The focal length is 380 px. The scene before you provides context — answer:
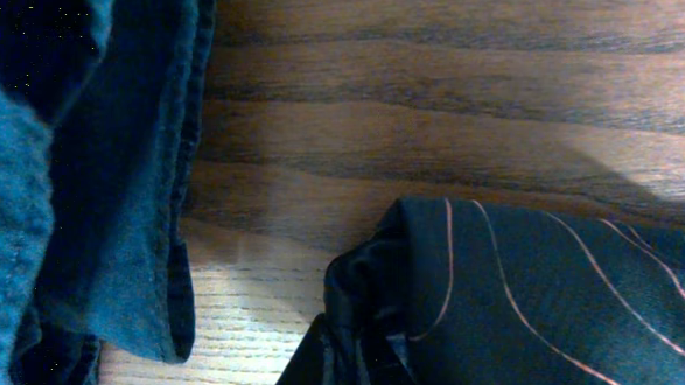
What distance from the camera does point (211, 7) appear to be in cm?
7.5

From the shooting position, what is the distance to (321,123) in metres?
0.084

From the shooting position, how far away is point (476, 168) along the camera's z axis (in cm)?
8.1

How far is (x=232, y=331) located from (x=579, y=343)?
8.5 centimetres

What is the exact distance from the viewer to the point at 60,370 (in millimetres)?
97

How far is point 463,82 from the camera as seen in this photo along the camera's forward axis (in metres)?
0.077

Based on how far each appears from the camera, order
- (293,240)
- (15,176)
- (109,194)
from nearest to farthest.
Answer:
1. (15,176)
2. (109,194)
3. (293,240)

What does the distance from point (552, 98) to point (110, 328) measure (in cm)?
9.9

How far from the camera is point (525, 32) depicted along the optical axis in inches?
2.85

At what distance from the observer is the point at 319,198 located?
89mm

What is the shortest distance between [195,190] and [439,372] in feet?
0.235

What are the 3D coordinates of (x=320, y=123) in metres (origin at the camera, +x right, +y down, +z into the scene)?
(-0.005, -0.015, 0.084)

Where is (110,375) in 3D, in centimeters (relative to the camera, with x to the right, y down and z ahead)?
(-7.2, 5.7, 11.6)

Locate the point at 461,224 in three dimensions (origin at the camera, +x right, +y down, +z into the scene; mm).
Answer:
(25, 7, 80)

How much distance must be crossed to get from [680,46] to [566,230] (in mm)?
39

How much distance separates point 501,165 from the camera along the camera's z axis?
80 mm

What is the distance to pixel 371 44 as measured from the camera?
0.077 m

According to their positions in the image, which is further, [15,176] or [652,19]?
[652,19]

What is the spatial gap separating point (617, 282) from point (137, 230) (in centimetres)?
9.6

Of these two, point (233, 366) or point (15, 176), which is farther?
point (233, 366)

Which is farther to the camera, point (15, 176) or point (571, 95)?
point (571, 95)

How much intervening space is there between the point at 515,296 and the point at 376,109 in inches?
1.99

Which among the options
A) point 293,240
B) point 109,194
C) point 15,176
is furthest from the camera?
point 293,240
